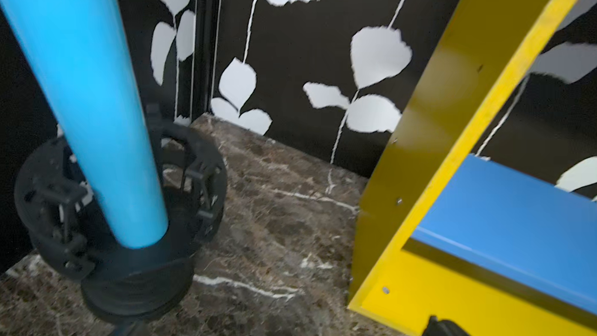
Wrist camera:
What's the spacing between the jaw tips and the blue microphone-shaped pole @ (82, 77) in cm? Answer: approx. 11.4 cm
